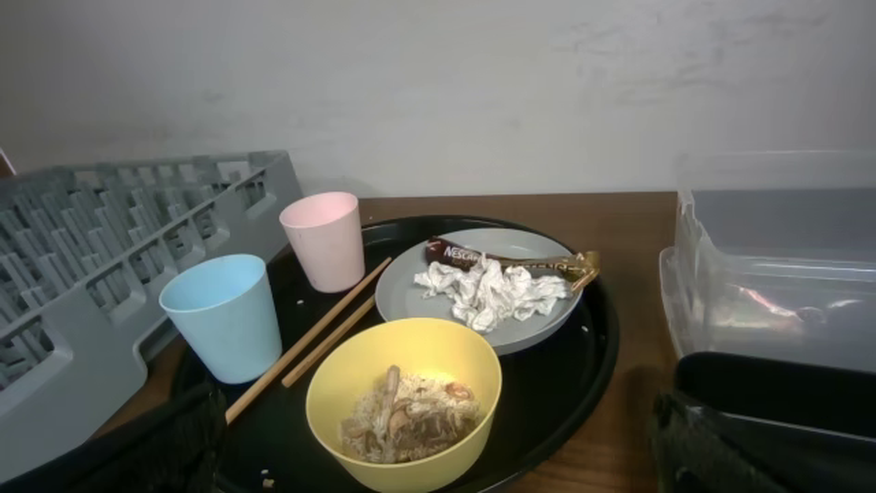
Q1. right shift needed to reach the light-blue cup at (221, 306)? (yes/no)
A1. no

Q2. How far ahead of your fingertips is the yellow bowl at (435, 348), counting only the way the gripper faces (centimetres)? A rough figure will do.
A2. I'd say 19 centimetres.

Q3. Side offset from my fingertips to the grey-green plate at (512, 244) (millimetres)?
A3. Looks like 79 millimetres right.

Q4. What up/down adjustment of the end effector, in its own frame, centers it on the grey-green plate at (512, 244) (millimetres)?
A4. It's 121 millimetres down.

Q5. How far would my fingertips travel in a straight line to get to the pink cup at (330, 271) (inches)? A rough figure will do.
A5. Approximately 14 inches.

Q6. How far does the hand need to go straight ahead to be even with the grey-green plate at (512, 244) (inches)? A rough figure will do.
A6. 14 inches.

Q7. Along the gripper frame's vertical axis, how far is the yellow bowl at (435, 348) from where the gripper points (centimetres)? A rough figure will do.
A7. The up/down move of the end effector in its own frame that lines it up with the yellow bowl at (435, 348) is 13 centimetres down.

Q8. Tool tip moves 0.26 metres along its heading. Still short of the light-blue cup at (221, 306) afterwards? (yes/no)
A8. no

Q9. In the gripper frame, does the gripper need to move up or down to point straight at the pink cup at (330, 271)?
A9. For pointing at the pink cup at (330, 271), the required vertical shift in the tool frame is down.

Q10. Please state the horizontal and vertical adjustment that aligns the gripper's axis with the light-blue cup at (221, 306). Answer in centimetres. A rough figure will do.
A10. The gripper should go 15 centimetres left and 9 centimetres down.

